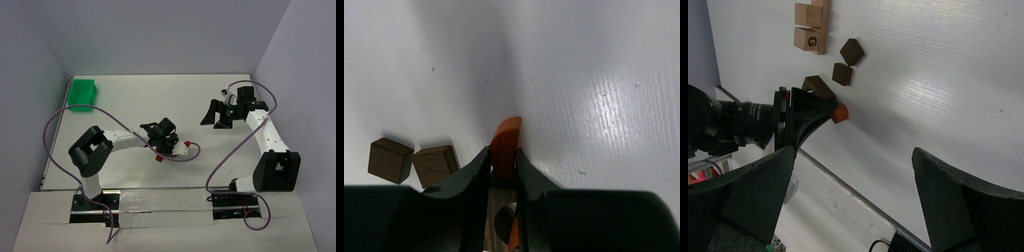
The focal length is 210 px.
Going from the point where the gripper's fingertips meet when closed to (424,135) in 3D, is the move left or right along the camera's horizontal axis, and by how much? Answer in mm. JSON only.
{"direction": "left", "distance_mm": 66}

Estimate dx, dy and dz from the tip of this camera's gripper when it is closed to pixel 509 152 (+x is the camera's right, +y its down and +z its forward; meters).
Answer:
(0.005, -0.001, -0.015)

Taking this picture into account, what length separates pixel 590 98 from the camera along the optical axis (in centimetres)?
14.1

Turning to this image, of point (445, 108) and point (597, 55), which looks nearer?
point (597, 55)

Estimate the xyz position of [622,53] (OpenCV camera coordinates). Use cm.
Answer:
(7.1, -4.7, 13.0)

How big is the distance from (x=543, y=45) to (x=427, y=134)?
0.113m

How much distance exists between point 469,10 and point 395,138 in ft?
0.393

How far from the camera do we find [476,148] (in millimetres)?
166

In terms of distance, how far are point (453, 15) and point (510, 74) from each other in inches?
2.17

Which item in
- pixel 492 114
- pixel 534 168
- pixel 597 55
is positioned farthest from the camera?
pixel 492 114

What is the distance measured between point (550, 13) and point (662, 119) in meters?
0.103

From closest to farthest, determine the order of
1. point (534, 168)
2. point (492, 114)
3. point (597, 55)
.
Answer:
point (534, 168)
point (597, 55)
point (492, 114)

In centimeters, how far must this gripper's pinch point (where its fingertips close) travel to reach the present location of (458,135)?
4.1

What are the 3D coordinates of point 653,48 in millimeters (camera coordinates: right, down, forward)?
(89, -49, 127)

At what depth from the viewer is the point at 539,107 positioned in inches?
5.85

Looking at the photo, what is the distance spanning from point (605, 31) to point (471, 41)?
0.088 metres

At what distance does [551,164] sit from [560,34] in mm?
93

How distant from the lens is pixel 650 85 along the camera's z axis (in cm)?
13.3

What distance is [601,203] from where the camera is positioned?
0.033m

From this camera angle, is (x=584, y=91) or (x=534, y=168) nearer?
(x=534, y=168)

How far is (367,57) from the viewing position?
0.157 m

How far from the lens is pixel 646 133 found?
142 mm

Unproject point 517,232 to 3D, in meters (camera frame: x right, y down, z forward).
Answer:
(0.004, 0.071, 0.138)

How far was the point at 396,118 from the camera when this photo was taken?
169mm

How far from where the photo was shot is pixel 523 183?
0.084 meters

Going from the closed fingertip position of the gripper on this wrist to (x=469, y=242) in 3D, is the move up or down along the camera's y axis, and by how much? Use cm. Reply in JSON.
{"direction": "down", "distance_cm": 3.1}

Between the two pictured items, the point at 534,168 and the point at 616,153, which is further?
the point at 616,153
